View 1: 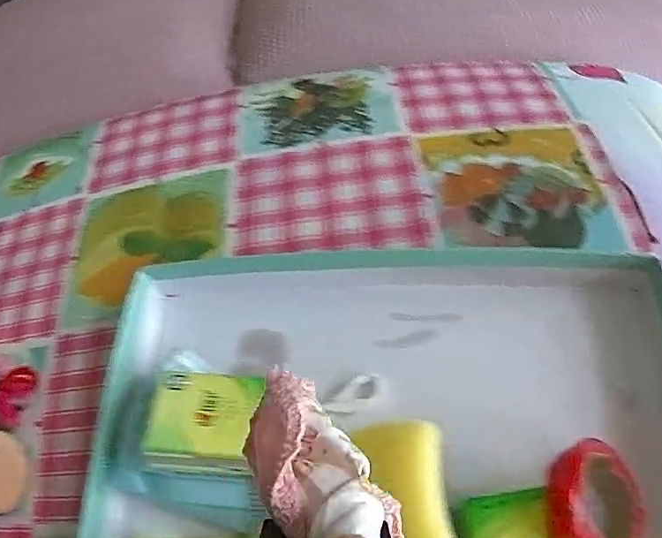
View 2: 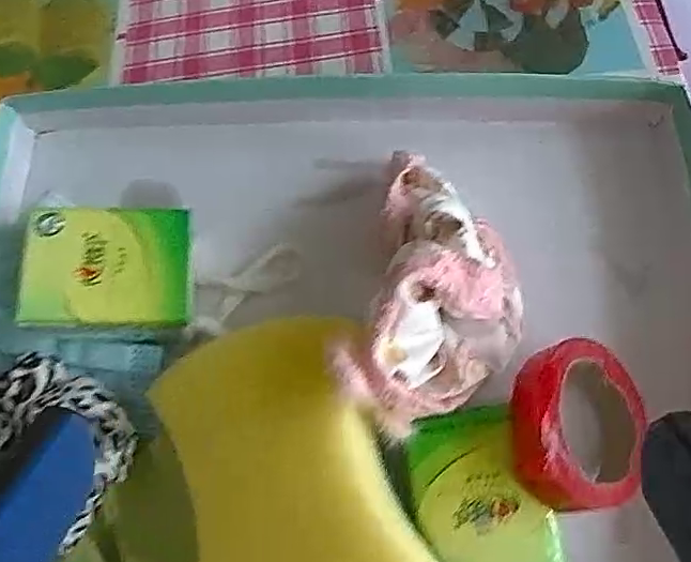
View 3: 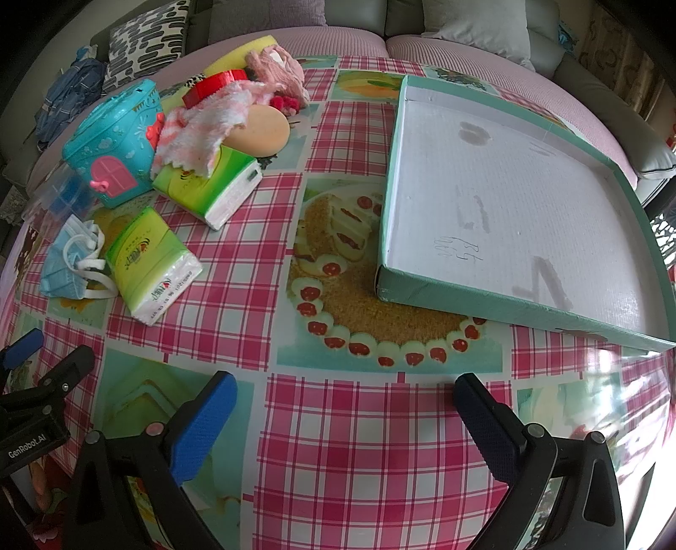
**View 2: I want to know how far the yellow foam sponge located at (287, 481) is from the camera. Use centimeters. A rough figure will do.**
19 centimeters

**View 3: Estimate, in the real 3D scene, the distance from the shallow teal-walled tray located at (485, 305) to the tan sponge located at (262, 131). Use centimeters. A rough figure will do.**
17 centimeters

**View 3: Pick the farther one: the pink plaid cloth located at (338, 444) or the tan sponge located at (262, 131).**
The tan sponge

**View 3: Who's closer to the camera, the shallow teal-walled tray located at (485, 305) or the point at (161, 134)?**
The shallow teal-walled tray located at (485, 305)

